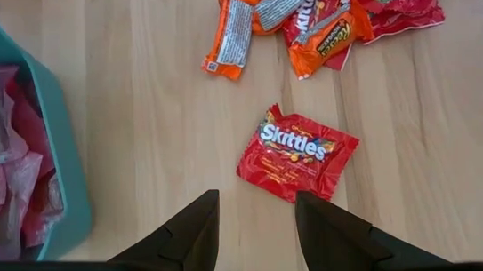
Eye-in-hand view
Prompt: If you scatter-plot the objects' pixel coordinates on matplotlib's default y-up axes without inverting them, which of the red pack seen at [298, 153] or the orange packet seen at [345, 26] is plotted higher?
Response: the red pack

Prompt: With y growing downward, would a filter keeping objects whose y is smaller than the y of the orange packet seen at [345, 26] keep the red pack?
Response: no

